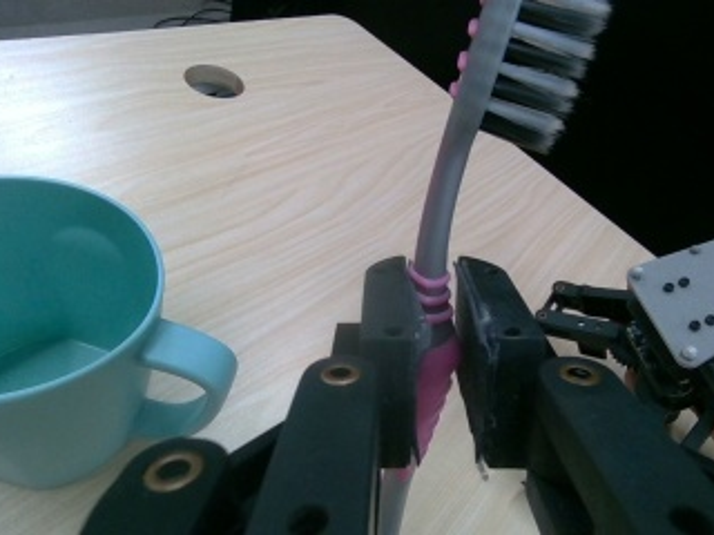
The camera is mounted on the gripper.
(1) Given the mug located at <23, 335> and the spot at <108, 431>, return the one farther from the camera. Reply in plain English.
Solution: My answer is the mug located at <23, 335>.
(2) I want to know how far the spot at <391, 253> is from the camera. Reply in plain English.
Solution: Close to 35.7 centimeters.
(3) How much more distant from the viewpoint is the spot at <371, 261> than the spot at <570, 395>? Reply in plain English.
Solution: The spot at <371, 261> is farther by 27.9 centimeters.
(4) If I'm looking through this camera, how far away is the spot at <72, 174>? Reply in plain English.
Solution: Roughly 31.2 centimeters.
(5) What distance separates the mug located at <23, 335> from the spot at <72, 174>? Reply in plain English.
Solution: Roughly 12.9 centimeters.
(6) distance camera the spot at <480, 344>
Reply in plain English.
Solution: 8.0 centimeters, roughly.
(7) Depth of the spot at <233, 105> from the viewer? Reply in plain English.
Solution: Looks like 40.9 centimeters.
